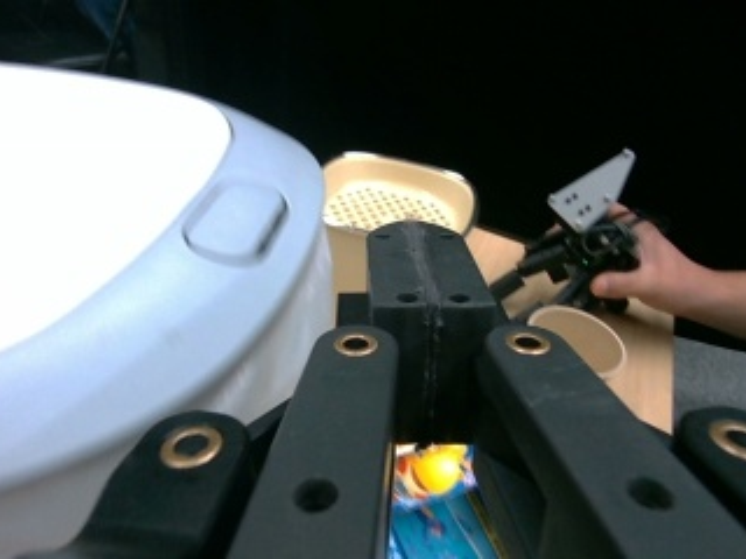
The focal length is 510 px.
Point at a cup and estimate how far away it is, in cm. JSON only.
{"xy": [572, 322], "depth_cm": 40.3}
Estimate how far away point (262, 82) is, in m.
1.513
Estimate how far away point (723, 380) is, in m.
1.241
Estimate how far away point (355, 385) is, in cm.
6.8
